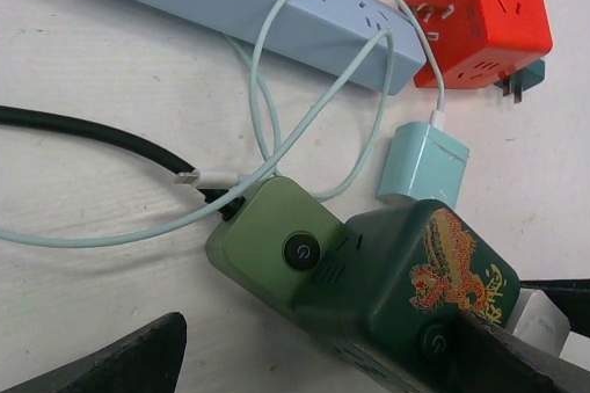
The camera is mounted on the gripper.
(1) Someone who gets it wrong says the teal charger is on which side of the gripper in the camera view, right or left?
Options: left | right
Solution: left
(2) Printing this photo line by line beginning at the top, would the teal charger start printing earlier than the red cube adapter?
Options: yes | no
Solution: no
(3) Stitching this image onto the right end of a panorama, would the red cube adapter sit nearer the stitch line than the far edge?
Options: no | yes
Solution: no
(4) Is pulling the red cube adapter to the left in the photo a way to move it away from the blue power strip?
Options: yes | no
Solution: no
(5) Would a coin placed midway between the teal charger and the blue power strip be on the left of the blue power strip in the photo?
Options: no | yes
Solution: no
